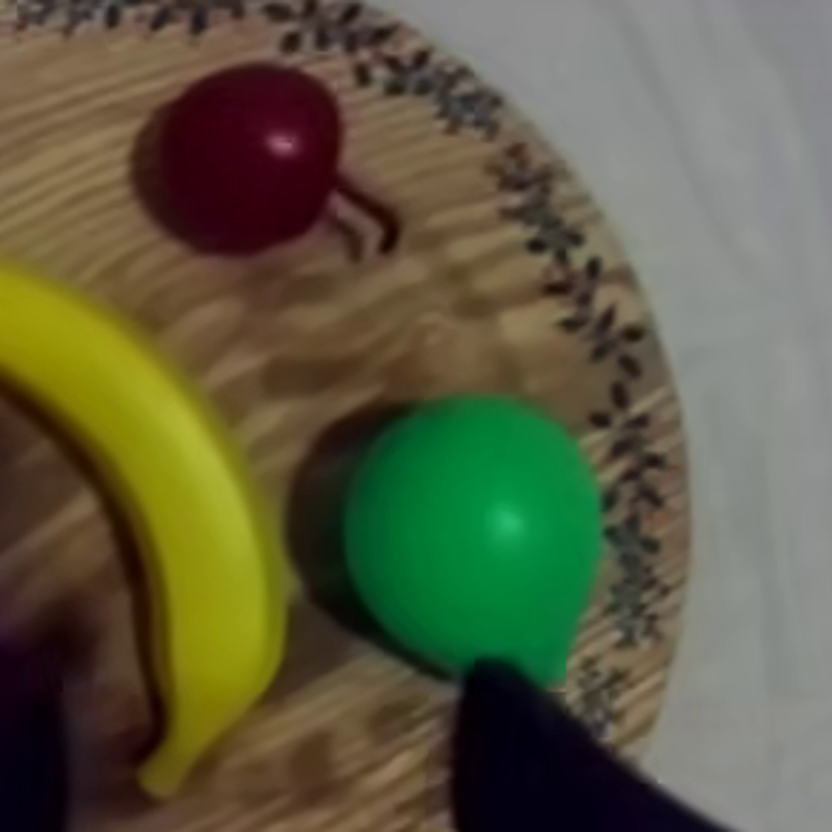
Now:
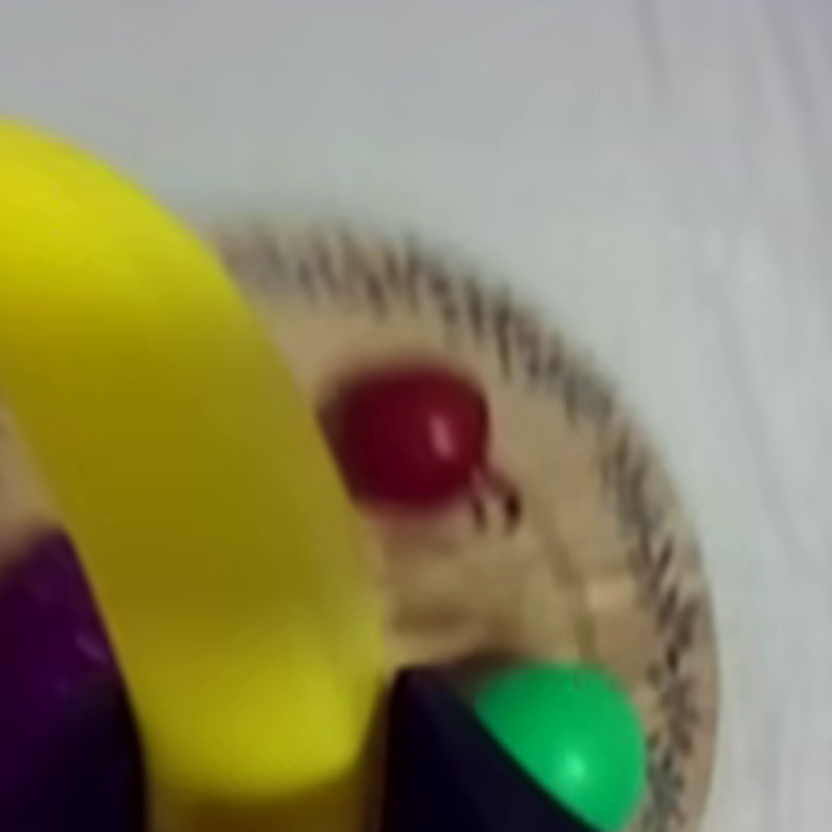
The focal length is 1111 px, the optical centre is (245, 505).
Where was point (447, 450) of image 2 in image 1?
[284, 146]
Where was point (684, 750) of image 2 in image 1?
[652, 506]
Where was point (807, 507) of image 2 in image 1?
[756, 215]
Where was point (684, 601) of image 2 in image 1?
[623, 324]
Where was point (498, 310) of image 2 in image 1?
[342, 7]
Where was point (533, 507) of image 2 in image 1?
[414, 232]
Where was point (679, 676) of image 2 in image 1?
[630, 412]
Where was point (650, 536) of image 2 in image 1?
[568, 256]
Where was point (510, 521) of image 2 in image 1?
[387, 247]
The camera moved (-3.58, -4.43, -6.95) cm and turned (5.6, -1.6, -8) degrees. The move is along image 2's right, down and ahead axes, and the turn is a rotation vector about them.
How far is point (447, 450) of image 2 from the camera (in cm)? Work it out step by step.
Same point in image 1: (284, 146)
Lens distortion: too large to triangulate
Depth ~ 34.9 cm
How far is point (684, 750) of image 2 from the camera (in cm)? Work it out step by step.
Same point in image 1: (652, 506)
Lens distortion: too large to triangulate
Depth ~ 39.8 cm
